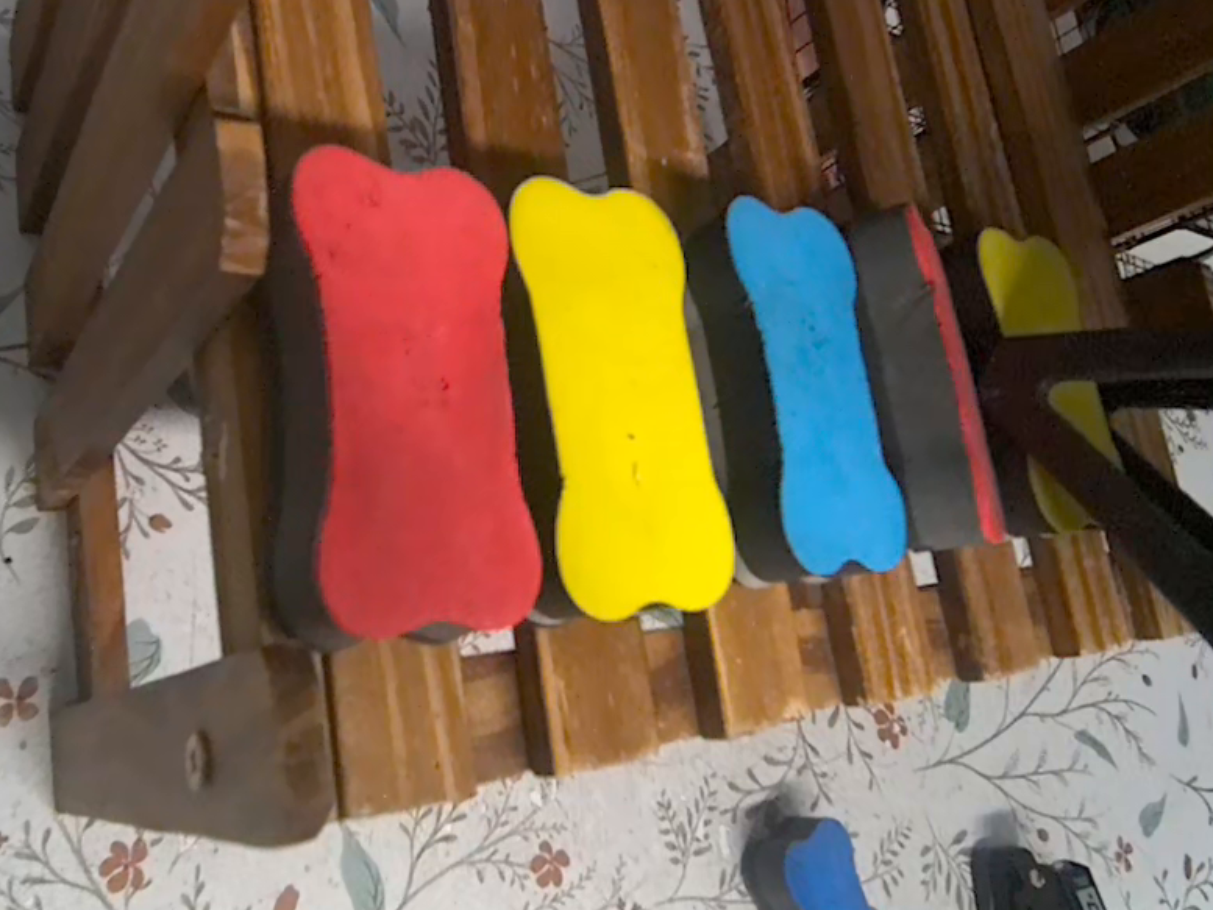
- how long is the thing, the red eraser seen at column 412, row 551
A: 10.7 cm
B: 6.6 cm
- B
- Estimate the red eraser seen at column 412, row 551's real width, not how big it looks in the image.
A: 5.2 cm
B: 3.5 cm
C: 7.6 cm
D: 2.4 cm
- B
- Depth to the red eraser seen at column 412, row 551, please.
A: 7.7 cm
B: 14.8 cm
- B
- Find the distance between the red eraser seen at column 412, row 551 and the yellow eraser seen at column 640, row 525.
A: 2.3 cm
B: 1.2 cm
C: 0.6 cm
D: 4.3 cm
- D
